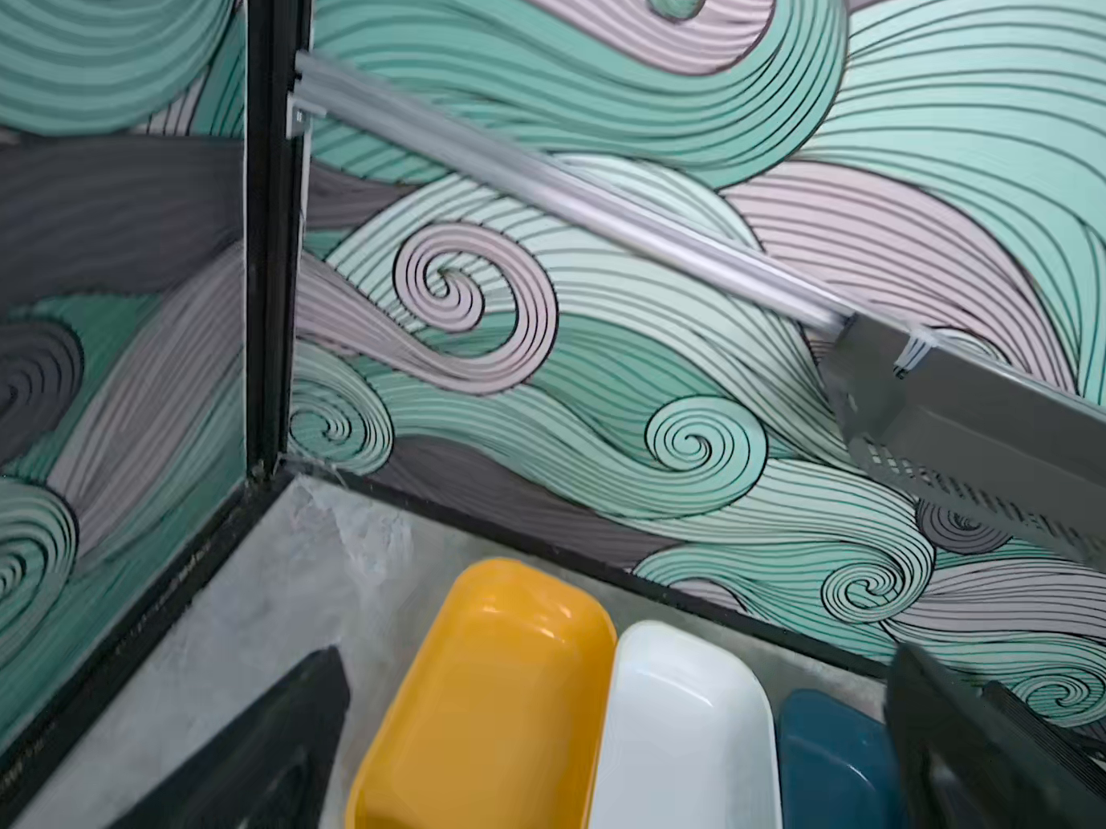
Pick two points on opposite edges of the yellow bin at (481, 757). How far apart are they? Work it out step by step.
Actual size ≈ 17.5 cm
Opposite edges: (399, 689), (602, 724)
Size in the image = √((602 − 399)² + (724 − 689)²) = 206 px
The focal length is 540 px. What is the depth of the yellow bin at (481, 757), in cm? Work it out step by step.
Depth = focal length × actual size / size in the image = 540 × 17.5 / 206 = 45.9 cm
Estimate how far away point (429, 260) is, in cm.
50.3
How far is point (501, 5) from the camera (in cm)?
39.9
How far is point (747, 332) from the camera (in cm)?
50.9
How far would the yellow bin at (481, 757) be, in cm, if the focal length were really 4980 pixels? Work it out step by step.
Depth = focal length × actual size / size in the image = 4980 × 17.5 / 206 = 423.1 cm
